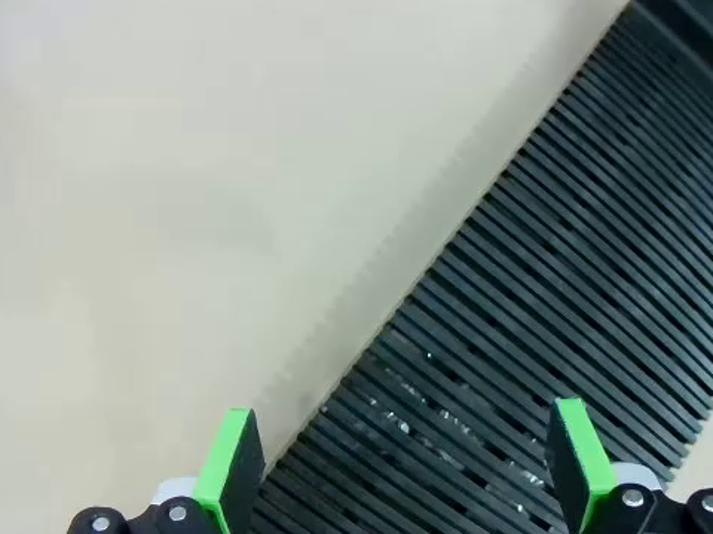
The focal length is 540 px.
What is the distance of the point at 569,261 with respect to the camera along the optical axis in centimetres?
24.7

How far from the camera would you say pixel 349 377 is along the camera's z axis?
23.0 cm

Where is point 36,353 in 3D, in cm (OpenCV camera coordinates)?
(-16.6, 4.4, 24.0)

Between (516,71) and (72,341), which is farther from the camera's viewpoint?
(516,71)

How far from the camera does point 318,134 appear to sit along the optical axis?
0.268 m

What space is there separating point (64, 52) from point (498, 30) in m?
0.257

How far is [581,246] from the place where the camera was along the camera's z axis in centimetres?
24.7

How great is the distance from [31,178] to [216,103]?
11.1 cm

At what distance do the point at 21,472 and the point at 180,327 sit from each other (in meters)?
0.123

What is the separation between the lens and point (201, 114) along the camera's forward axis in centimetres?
26.6

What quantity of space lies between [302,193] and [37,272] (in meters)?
0.146

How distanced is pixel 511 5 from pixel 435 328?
0.672 feet

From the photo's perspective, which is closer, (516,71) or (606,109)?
(606,109)

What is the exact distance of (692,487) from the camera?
244mm

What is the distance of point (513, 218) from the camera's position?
0.819ft

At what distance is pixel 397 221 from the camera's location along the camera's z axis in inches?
10.39

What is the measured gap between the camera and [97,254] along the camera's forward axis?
250 mm

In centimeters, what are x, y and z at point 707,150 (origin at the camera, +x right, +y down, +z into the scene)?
(20.4, -6.9, 26.0)

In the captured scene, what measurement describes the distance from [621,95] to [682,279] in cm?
10.7

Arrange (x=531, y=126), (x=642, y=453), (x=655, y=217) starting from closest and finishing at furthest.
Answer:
(x=642, y=453)
(x=655, y=217)
(x=531, y=126)

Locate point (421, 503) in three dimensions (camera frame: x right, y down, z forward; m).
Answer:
(0.028, 0.107, 0.224)

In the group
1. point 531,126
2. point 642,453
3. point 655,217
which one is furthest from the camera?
point 531,126

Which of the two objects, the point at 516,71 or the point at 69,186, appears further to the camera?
the point at 516,71
